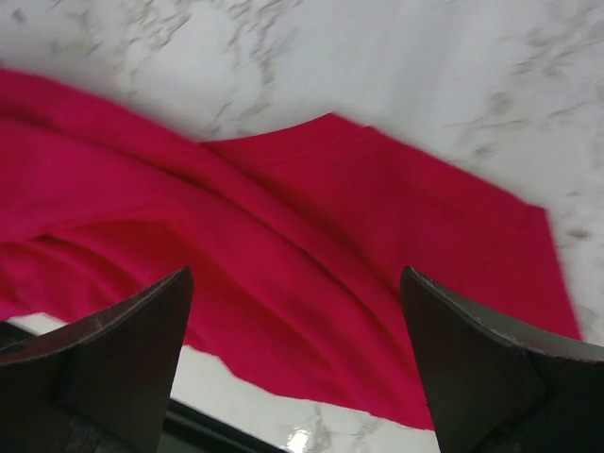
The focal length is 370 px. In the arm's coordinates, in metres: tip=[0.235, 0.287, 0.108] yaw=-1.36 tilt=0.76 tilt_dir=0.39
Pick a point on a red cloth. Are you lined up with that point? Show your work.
Red cloth: pixel (296, 226)
Where the gripper would land if it went straight down: (318, 245)
Error right in the image ≈ -0.014 m
Error up in the image ≈ 0.012 m
Image right, in the arm's axes = (cos(yaw), sin(yaw)) = (cos(-1.36), sin(-1.36)) = (0.209, -0.978)
Image up, in the arm's axes = (-sin(yaw), cos(yaw)) = (0.978, 0.209)
Move = error right × image right + error up × image up = -0.014 × (0.209, -0.978) + 0.012 × (0.978, 0.209) = (0.009, 0.016) m
Goal = tip + move = (0.235, 0.287) + (0.009, 0.016) = (0.244, 0.303) m
Length of the move = √(0.009² + 0.016²) = 0.018 m
Lined up (within 0.02 m)? 0.018 < 0.02, so yes
